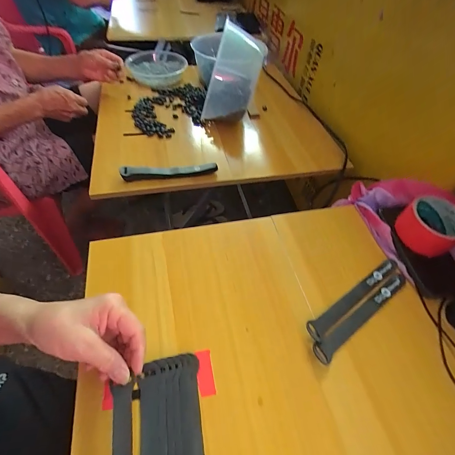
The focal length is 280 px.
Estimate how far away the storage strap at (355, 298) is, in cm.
39.0
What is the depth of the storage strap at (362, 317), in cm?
37.6
